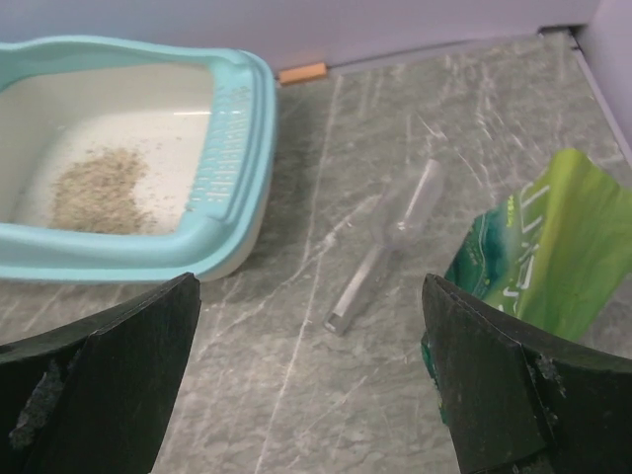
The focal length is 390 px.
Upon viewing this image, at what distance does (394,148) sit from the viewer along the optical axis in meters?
0.53

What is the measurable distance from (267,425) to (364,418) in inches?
4.16

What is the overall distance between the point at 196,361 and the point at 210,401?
0.163 ft

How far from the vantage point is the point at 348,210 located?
50.2 cm

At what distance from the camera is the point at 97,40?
0.50 metres

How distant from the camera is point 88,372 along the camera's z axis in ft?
0.26

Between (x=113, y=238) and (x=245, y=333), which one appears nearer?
(x=113, y=238)

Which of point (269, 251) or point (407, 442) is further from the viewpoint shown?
point (269, 251)

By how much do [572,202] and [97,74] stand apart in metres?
0.63

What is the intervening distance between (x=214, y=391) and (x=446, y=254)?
1.020ft

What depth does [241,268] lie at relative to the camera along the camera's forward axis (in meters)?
0.49

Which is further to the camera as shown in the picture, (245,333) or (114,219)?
(114,219)

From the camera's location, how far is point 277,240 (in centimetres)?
50.3

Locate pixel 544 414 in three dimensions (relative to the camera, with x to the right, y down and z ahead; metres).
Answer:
(0.038, 0.031, 0.066)

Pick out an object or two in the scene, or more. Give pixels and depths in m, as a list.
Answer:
- green printed pouch (533, 257): 0.244 m
- translucent scoop (390, 242): 0.473 m
- box (232, 148): 0.438 m

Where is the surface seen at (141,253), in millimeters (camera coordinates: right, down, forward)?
(-186, 19, 395)

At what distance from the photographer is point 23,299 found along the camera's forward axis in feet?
1.76

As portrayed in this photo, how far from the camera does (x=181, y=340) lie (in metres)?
0.13
